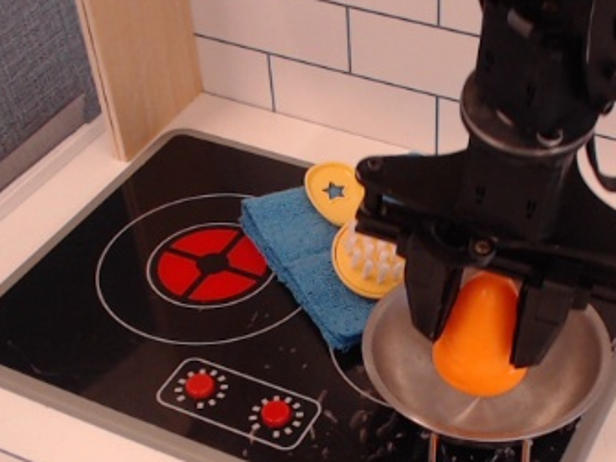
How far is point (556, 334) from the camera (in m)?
0.38
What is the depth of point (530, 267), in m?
0.37
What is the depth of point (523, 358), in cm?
39.6
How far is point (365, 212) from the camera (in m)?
0.38
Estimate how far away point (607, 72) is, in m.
0.29
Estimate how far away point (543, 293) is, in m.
0.36
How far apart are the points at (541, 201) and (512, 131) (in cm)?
3.0
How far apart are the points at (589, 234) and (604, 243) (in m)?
0.006
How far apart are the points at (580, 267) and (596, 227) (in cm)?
1.4
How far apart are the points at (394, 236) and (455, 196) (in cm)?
3.0
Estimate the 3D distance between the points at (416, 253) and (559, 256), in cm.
4.7
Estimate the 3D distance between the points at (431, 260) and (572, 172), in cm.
5.5
